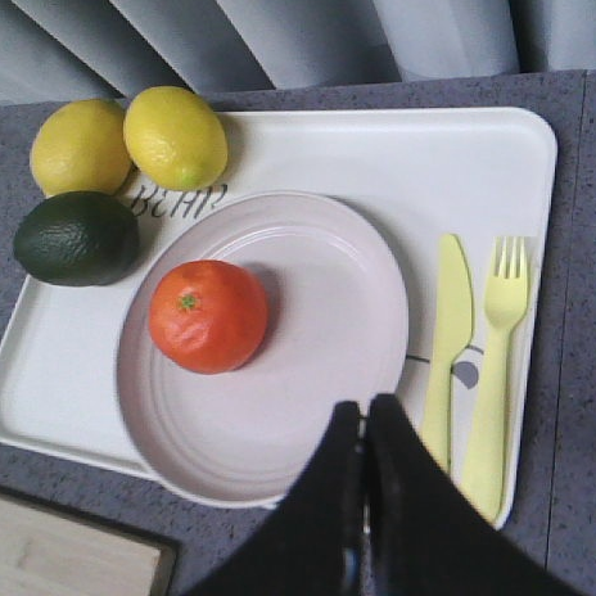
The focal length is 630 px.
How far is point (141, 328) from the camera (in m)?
0.424
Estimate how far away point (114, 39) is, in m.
0.507
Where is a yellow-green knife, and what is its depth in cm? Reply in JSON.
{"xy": [454, 293], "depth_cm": 37.7}
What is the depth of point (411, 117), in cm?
42.7
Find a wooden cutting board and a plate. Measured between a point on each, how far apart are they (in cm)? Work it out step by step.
Wooden cutting board: at (23, 547), depth ≈ 39.5 cm
Plate: at (229, 438), depth ≈ 39.2 cm
Difference in the image plane ≈ 14.4 cm
Depth difference = 39.5 - 39.2 = 0.3 cm
Straight-line distance = sqrt(difference in the image plane^2 + depth difference^2) = sqrt(14.4^2 + 0.3^2) = 14.4 cm
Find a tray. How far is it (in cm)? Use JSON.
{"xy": [468, 172], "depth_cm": 40.7}
